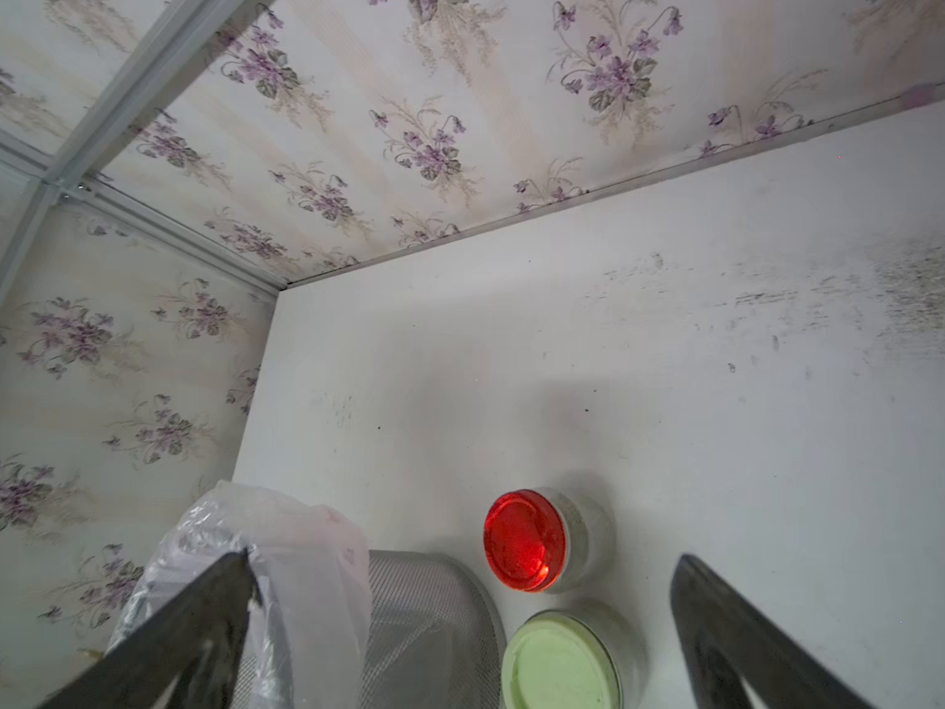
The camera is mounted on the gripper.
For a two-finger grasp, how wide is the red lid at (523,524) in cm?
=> 6.2 centimeters
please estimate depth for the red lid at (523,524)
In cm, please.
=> 30.2 centimeters
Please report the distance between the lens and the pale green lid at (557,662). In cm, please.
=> 29.5 centimeters
